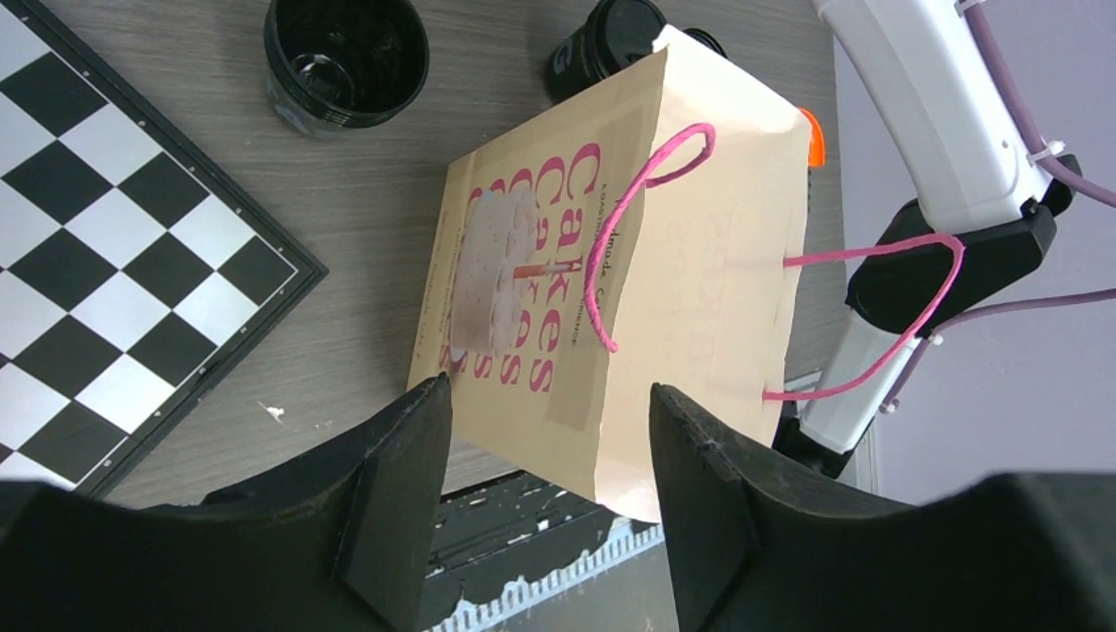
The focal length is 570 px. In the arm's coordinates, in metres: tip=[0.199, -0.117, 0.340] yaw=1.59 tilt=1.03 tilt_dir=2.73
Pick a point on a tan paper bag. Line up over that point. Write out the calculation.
Tan paper bag: pixel (695, 282)
Where the gripper would land: (299, 352)
Error right in the image ≈ 0.126 m
Error up in the image ≈ 0.039 m
Image right, in the arm's axes = (cos(yaw), sin(yaw)) = (cos(1.59), sin(1.59)) = (-0.019, 1.000)
Image up, in the arm's axes = (-sin(yaw), cos(yaw)) = (-1.000, -0.019)
Move = error right * image right + error up * image up = 0.126 * (-0.019, 1.000) + 0.039 * (-1.000, -0.019) = (-0.041, 0.125) m
Target = tip + move = (0.199, -0.117) + (-0.041, 0.125) = (0.158, 0.008) m
Distance to move = sqrt((-0.041)^2 + 0.125^2) = 0.132 m
Lined up before the move (within 0.02 m)? 0.132 >= 0.02, so no
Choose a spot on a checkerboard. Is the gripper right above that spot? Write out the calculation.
Checkerboard: pixel (153, 270)
Where the gripper would land: (299, 352)
Error right in the image ≈ -0.090 m
Error up in the image ≈ 0.054 m
Image right, in the arm's axes = (cos(yaw), sin(yaw)) = (cos(1.59), sin(1.59)) = (-0.019, 1.000)
Image up, in the arm's axes = (-sin(yaw), cos(yaw)) = (-1.000, -0.019)
Move = error right * image right + error up * image up = -0.090 * (-0.019, 1.000) + 0.054 * (-1.000, -0.019) = (-0.052, -0.091) m
Target = tip + move = (0.199, -0.117) + (-0.052, -0.091) = (0.147, -0.208) m
Distance to move = sqrt((-0.052)^2 + (-0.091)^2) = 0.105 m
Lined up (within 0.02 m)? 0.105 >= 0.02, so no
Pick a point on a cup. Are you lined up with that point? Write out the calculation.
Cup: pixel (346, 49)
Where the gripper would land: (299, 352)
Error right in the image ≈ 0.019 m
Error up in the image ≈ 0.211 m
Image right, in the arm's axes = (cos(yaw), sin(yaw)) = (cos(1.59), sin(1.59)) = (-0.019, 1.000)
Image up, in the arm's axes = (-sin(yaw), cos(yaw)) = (-1.000, -0.019)
Move = error right * image right + error up * image up = 0.019 * (-0.019, 1.000) + 0.211 * (-1.000, -0.019) = (-0.211, 0.015) m
Target = tip + move = (0.199, -0.117) + (-0.211, 0.015) = (-0.012, -0.102) m
Distance to move = sqrt((-0.211)^2 + 0.015^2) = 0.212 m
Lined up (within 0.02 m)? 0.212 >= 0.02, so no
